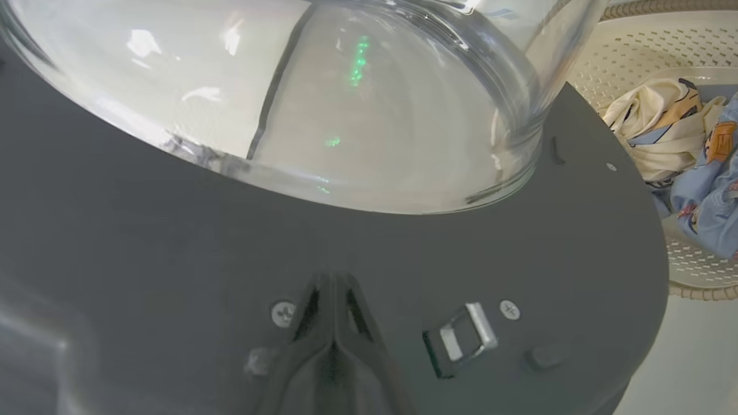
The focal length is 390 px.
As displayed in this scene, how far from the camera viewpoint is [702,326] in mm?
442

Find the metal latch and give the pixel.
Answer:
(460, 334)

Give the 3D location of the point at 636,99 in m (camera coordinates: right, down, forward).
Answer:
(0.274, -0.111, 0.434)

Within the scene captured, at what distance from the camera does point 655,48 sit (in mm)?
445

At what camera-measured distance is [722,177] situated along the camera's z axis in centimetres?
38.4

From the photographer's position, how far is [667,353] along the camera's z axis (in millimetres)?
469

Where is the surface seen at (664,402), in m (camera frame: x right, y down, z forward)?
(0.332, 0.220, 0.464)

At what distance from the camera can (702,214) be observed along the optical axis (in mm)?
380

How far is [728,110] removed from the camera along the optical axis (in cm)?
38.9

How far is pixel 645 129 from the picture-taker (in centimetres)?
43.3

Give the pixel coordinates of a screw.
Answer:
[283,313]

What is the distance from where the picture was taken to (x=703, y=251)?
38.0 cm

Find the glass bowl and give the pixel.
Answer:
(291, 80)
